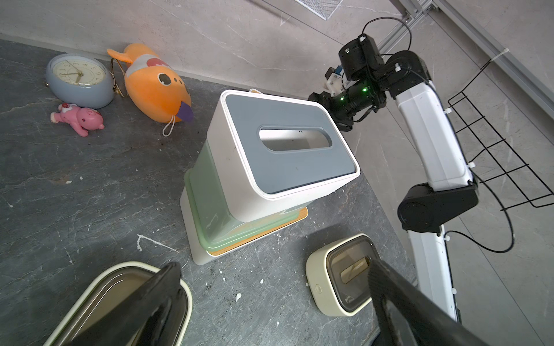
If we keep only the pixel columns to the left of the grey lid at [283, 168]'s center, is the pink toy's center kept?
Yes.
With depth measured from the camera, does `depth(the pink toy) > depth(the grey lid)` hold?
Yes.
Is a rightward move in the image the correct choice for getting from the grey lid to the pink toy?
No.
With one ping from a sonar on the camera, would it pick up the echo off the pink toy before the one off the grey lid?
No.
